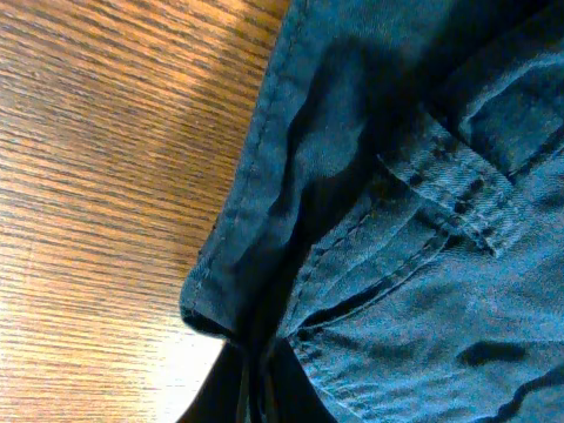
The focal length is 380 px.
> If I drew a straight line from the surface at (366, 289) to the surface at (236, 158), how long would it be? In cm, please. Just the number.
4.8
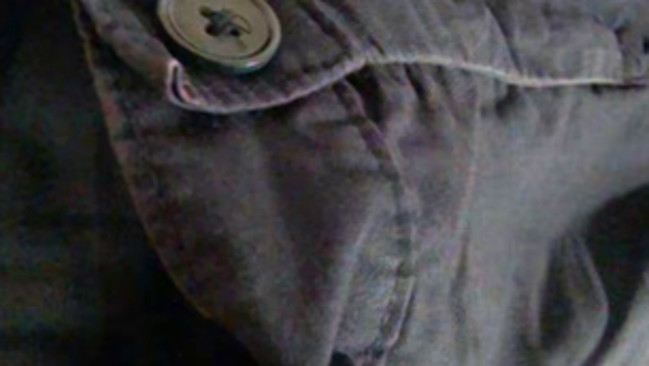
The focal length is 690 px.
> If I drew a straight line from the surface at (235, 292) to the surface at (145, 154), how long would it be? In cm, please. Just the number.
2.5
